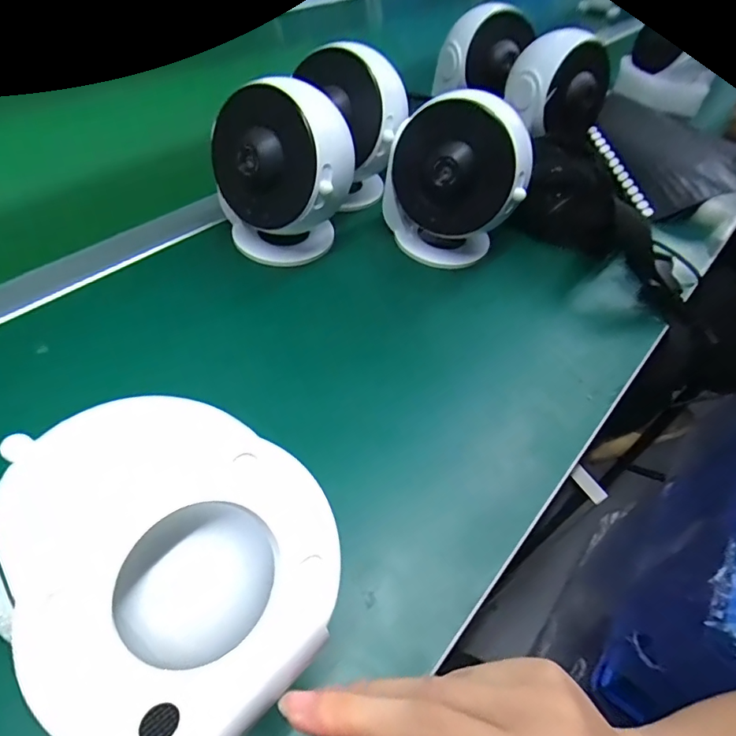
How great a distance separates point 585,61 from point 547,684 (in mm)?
532

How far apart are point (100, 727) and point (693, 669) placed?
48.8 cm

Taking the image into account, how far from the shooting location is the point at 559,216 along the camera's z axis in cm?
43.9

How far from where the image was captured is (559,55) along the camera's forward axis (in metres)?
0.47

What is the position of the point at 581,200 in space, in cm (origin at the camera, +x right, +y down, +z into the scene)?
(18.0, -14.1, 42.0)

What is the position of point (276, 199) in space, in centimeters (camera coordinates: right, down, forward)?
(-6.7, -12.4, 36.7)

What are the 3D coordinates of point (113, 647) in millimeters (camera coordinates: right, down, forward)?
(-64, 70, 125)

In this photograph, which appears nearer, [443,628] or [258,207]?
[443,628]

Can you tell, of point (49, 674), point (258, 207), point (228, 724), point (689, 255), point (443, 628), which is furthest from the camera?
point (689, 255)

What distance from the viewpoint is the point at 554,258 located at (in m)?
0.43

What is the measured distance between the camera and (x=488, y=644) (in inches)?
38.28

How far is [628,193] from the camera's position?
52.4cm

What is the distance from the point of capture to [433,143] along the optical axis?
371 mm

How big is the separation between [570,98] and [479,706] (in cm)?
52.7

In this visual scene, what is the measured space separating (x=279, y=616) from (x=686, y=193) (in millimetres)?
547

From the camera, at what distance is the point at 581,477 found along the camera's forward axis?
48.5 cm

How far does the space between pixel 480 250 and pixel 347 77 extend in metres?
0.18

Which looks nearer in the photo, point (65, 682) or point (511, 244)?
point (65, 682)

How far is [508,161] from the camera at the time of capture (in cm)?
36.1

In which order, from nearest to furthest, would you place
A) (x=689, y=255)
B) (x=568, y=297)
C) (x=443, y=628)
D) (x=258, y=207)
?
1. (x=443, y=628)
2. (x=258, y=207)
3. (x=568, y=297)
4. (x=689, y=255)

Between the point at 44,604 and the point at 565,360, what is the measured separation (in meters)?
0.35

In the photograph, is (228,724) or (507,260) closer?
(228,724)

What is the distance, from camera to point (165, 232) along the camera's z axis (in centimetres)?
44.7
